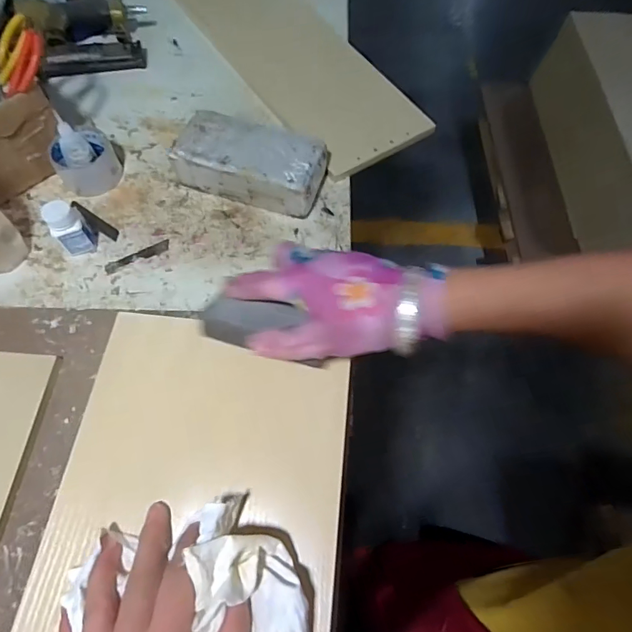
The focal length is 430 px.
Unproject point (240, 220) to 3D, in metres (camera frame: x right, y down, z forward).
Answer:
(-0.111, -0.141, 0.640)

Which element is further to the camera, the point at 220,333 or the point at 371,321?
the point at 220,333

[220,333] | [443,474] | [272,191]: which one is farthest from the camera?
[443,474]

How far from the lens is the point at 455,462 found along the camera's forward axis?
128.7cm

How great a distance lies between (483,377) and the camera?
1.209m

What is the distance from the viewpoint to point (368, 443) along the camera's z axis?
1151mm

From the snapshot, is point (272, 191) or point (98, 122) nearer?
point (272, 191)

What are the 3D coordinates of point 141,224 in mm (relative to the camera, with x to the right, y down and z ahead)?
(-254, -133, 632)

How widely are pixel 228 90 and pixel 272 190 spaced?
279 millimetres

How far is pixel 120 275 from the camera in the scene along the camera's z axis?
59.4 cm

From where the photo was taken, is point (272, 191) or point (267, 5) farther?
point (267, 5)

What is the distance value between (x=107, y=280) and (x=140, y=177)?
0.187 metres

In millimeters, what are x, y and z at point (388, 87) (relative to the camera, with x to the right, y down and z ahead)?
(126, -397, 755)

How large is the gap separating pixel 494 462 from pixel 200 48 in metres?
1.233

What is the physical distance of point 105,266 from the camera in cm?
60.2

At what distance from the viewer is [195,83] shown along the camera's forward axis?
0.773m

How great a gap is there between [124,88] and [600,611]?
0.917m

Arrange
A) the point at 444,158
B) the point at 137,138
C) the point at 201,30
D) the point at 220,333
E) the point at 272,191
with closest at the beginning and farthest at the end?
the point at 220,333
the point at 272,191
the point at 137,138
the point at 201,30
the point at 444,158

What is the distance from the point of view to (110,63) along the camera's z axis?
76.0 centimetres

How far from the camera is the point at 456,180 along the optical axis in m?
1.714

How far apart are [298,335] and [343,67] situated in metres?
0.703

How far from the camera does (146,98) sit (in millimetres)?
760

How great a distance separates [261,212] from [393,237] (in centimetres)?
121.1
